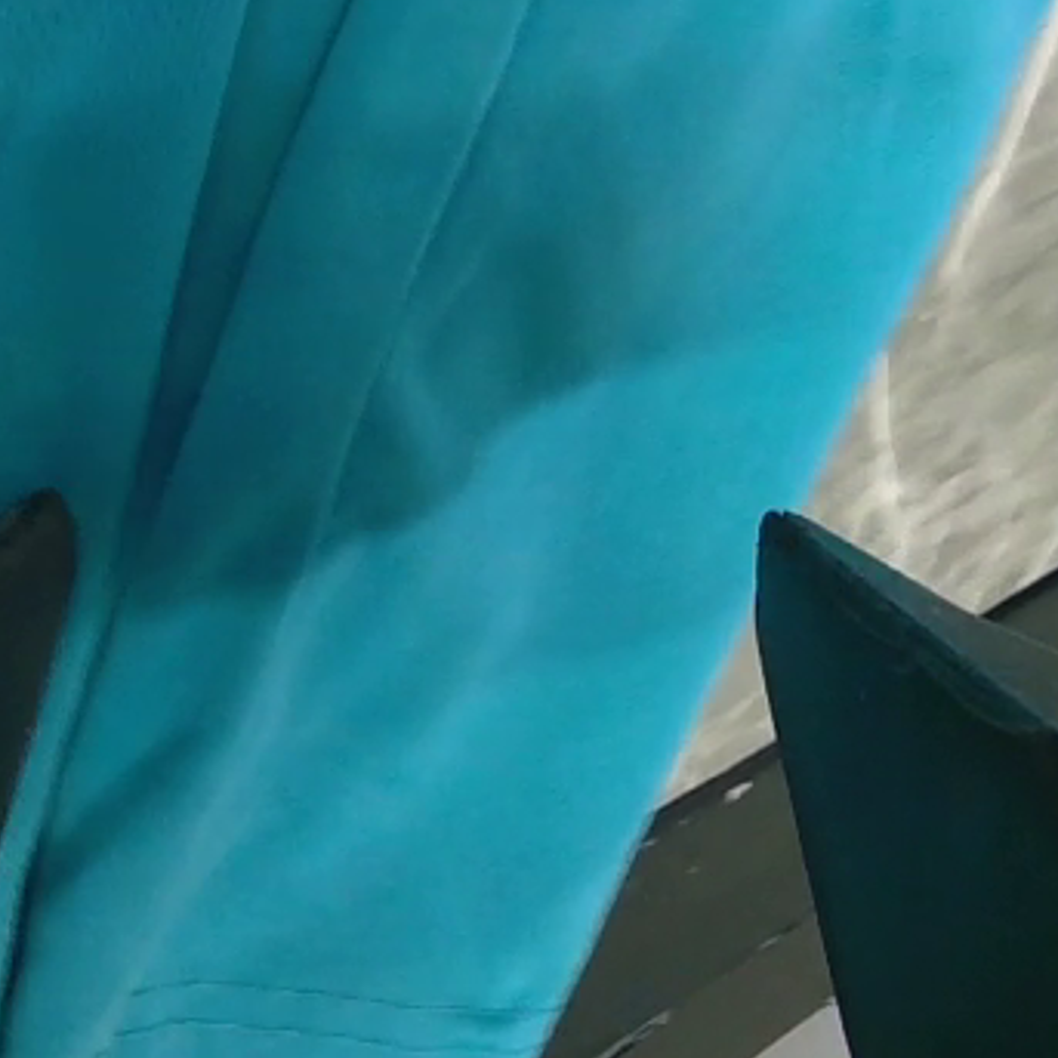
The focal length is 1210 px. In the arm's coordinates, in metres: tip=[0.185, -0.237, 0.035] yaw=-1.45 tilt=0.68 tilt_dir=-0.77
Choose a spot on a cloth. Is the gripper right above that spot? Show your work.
Cloth: pixel (365, 112)
Where the gripper would land: (345, 476)
Error right in the picture ≈ 0.005 m
Error up in the picture ≈ 0.049 m
Picture right, in the arm's axes = (cos(yaw), sin(yaw)) = (cos(-1.45), sin(-1.45)) = (0.121, -0.993)
Picture up, in the arm's axes = (-sin(yaw), cos(yaw)) = (0.993, 0.121)
Move = error right × picture right + error up × picture up = 0.005 × (0.121, -0.993) + 0.049 × (0.993, 0.121) = (0.049, 0.001) m
Goal = tip + move = (0.185, -0.237) + (0.049, 0.001) = (0.234, -0.236) m
Distance to move = √(0.049² + 0.001²) = 0.049 m
Lined up (within 0.02 m)? 0.049 ≥ 0.02, so no
